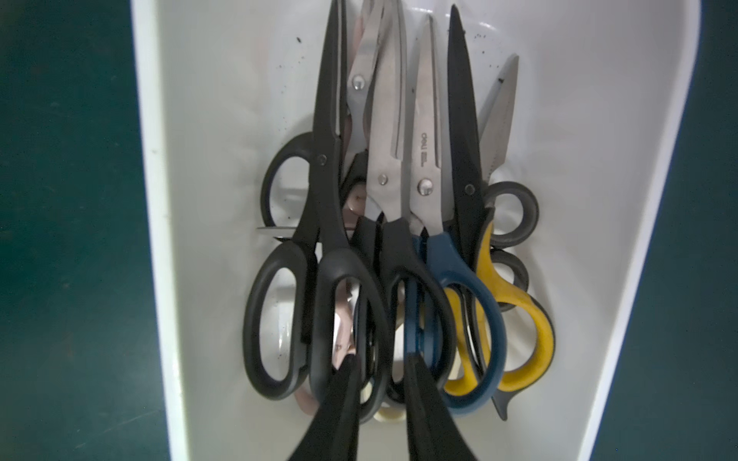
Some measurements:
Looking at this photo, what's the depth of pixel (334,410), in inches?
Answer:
The camera is 3 inches from pixel (334,410).
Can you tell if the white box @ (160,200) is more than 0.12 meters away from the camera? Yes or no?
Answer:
no
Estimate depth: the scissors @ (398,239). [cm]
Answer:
Around 11 centimeters.
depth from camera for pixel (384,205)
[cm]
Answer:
Maybe 11 centimeters.
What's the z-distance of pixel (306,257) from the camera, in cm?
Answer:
10 centimeters.
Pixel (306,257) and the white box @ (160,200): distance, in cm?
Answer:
About 5 centimeters apart.
